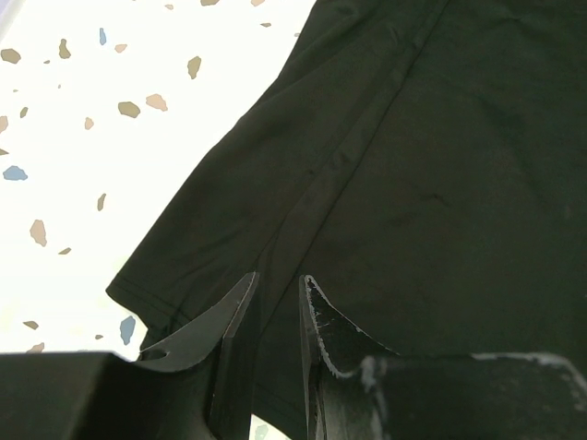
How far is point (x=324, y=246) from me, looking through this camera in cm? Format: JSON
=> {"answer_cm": 24.6}
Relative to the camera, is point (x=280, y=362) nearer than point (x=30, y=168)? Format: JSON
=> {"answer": true}
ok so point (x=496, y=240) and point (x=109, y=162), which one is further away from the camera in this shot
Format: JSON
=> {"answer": "point (x=109, y=162)"}
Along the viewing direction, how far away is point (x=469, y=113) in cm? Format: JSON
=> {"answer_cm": 25.0}
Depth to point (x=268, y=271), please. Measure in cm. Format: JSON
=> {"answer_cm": 24.6}
